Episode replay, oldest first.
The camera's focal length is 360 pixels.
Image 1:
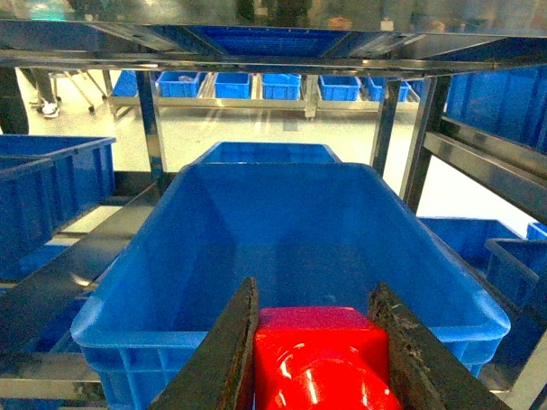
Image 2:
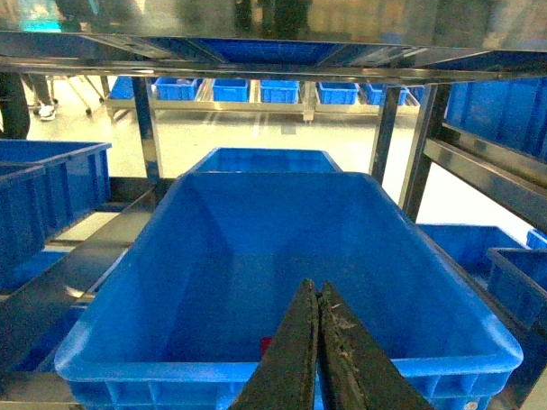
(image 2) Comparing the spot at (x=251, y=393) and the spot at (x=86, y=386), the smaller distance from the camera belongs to the spot at (x=251, y=393).
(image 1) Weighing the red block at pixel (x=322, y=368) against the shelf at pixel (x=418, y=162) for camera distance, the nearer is the red block.
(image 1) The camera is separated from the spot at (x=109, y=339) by 24.0 cm.
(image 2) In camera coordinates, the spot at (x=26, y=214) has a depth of 68.4 cm.
